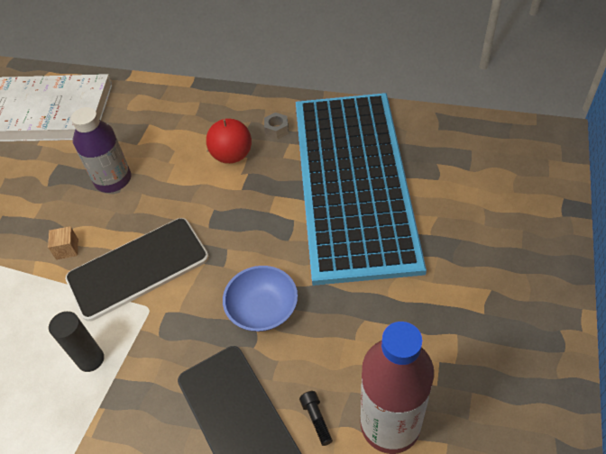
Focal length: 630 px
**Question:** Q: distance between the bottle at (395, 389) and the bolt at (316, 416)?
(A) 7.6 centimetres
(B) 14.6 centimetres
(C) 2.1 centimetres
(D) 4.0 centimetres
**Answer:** (B) 14.6 centimetres

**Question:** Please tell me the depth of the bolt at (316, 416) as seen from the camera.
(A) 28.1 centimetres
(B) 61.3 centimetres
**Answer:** (B) 61.3 centimetres

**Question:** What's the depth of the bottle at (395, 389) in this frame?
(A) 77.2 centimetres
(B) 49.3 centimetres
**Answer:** (B) 49.3 centimetres

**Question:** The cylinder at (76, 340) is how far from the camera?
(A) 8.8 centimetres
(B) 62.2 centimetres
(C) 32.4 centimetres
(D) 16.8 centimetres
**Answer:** (B) 62.2 centimetres

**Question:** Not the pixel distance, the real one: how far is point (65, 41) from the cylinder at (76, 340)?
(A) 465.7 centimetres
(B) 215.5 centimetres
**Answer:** (B) 215.5 centimetres

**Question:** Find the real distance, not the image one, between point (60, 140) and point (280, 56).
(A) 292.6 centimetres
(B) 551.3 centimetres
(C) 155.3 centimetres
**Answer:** (C) 155.3 centimetres

